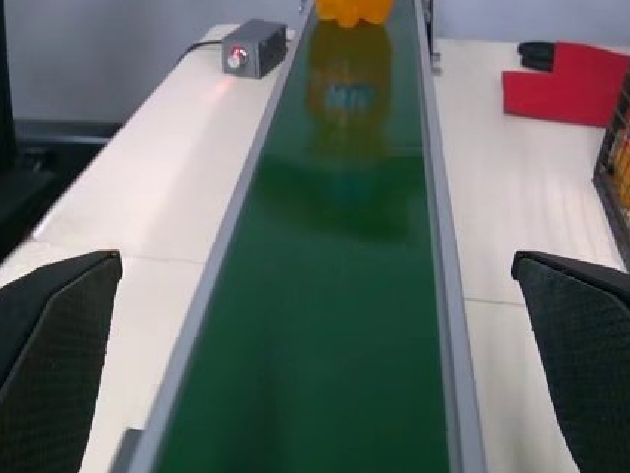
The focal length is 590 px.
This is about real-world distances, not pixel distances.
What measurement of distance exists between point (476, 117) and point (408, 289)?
1.032 ft

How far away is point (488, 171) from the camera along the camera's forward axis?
416mm

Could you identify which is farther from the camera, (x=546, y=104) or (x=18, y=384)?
(x=546, y=104)

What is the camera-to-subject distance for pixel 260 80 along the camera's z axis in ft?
1.77

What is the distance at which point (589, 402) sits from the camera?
3.34 inches

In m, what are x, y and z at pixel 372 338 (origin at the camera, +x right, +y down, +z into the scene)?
(0.017, 0.031, 0.180)

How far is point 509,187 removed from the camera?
1.313 ft

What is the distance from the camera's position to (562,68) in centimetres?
54.2

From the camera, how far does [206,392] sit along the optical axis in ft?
0.54

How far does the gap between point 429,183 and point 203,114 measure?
0.924ft

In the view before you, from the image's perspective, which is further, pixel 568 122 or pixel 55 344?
pixel 568 122

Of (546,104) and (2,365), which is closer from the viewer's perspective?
(2,365)

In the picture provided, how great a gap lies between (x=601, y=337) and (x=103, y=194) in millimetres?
371

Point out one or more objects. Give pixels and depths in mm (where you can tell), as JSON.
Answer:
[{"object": "belt", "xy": [338, 350]}, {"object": "grey control box", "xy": [252, 46], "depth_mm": 515}]

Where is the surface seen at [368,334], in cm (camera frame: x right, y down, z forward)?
(1.6, 3.0, 18.2)

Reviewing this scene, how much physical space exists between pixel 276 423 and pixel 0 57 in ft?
2.24

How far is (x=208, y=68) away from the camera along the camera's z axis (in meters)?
0.57

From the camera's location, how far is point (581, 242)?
355 mm
